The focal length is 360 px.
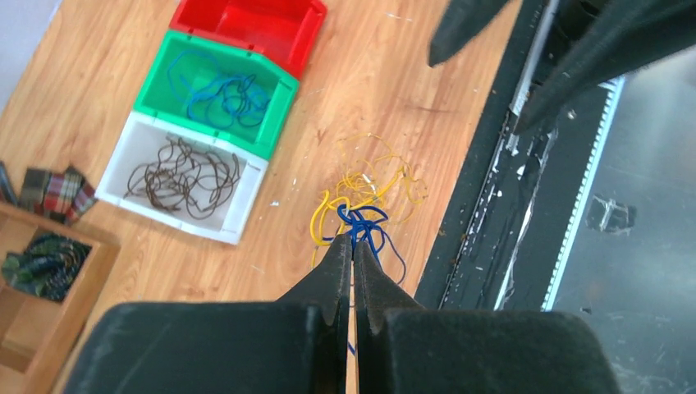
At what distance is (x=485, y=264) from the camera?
1.538ft

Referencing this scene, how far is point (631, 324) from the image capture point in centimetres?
44.0

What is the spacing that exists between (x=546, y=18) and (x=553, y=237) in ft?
1.053

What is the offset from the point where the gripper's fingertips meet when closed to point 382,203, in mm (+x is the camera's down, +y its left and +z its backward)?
(-15, -40, -343)

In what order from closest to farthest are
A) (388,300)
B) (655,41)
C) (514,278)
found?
(388,300) → (655,41) → (514,278)

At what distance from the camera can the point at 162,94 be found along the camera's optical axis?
1.588ft

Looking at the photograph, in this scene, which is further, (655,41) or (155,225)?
(155,225)

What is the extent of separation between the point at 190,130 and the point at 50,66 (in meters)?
0.335

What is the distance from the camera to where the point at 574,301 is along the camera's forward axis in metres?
0.450

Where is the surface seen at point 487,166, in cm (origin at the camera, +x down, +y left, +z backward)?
(-4.8, -18.5, -49.2)

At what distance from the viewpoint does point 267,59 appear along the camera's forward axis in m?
0.458

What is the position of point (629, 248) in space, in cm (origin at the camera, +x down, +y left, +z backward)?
(6.2, -35.7, -45.5)

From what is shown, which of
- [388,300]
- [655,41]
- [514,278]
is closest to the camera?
[388,300]

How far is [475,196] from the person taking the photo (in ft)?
1.598

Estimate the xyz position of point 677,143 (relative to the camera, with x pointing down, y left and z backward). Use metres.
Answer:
(-0.077, -0.435, -0.471)

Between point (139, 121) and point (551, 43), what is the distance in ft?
1.901

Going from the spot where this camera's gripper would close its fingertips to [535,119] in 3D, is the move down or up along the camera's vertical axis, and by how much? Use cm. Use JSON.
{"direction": "up", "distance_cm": 4.4}

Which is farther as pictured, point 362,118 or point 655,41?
point 362,118

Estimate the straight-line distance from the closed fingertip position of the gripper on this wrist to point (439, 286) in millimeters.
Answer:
357

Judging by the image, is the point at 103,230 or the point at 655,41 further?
the point at 103,230

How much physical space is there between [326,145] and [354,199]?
0.089 metres

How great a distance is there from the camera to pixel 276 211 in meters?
0.502

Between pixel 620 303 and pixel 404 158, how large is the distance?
0.332 metres

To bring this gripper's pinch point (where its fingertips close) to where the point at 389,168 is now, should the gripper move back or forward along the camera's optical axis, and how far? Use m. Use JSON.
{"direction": "forward", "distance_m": 0.349}

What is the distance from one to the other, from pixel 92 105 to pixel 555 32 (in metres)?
0.711

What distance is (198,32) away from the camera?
466mm

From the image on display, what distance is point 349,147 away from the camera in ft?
1.666
